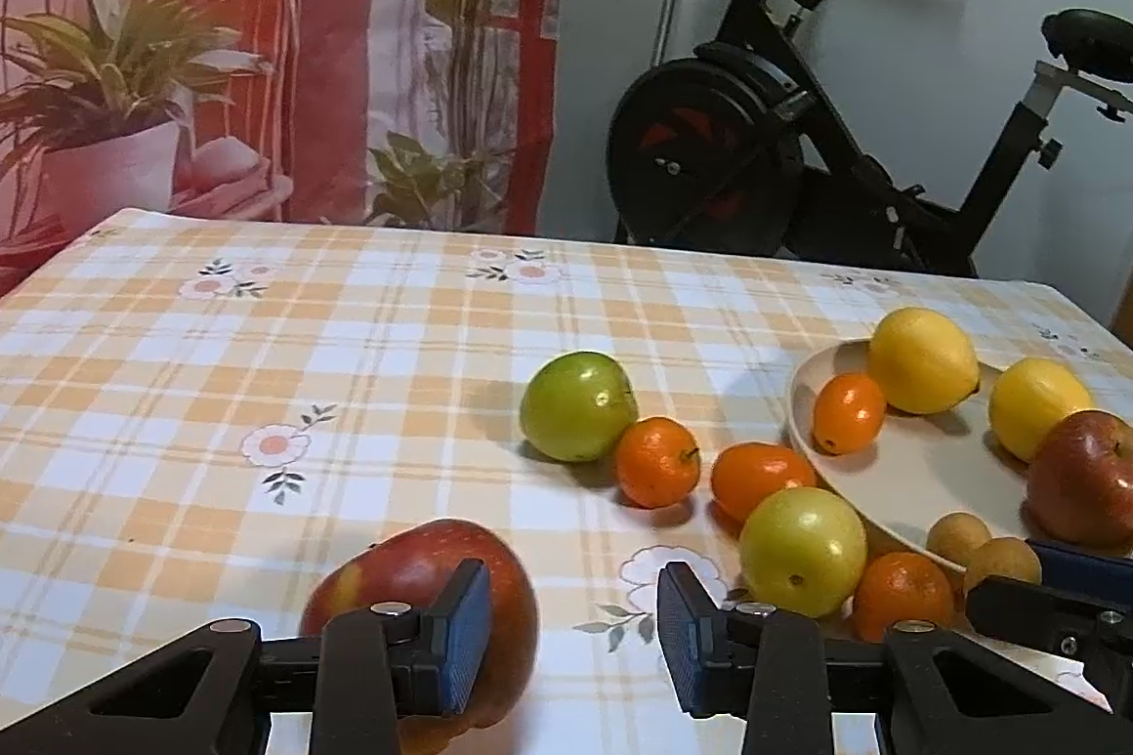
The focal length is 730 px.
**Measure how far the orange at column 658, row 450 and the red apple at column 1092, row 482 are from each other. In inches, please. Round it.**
7 inches

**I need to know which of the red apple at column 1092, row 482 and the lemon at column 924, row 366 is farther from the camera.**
The lemon

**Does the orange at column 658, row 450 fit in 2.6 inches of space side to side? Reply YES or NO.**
YES

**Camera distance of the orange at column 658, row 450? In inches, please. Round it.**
11 inches

